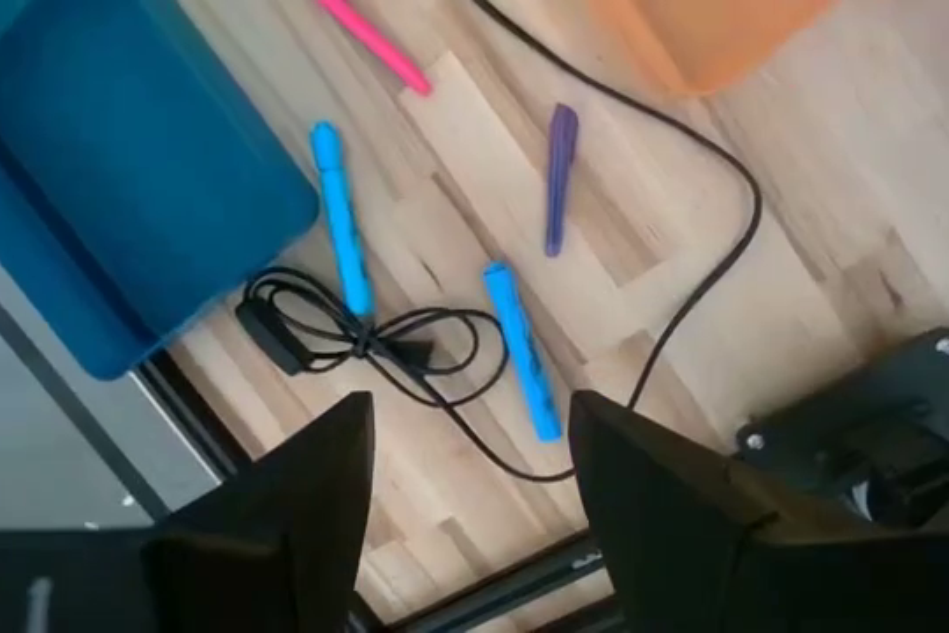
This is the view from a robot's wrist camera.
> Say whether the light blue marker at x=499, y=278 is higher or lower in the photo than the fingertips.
higher
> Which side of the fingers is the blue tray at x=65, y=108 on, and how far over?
left: 264 mm
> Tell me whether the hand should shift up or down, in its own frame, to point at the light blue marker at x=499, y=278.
down
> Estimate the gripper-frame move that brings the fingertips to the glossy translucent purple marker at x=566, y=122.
right: 71 mm, up: 52 mm, forward: 250 mm
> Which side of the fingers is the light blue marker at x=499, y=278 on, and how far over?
right: 35 mm
